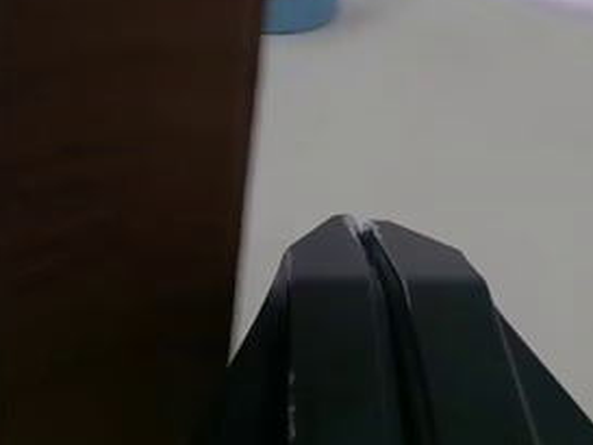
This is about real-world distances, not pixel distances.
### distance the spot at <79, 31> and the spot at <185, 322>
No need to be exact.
3 centimetres

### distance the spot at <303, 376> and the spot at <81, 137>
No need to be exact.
3 centimetres

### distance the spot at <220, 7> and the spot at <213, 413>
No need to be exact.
3 centimetres

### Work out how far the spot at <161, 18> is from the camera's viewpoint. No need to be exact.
7 centimetres

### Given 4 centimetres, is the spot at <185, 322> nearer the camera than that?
no

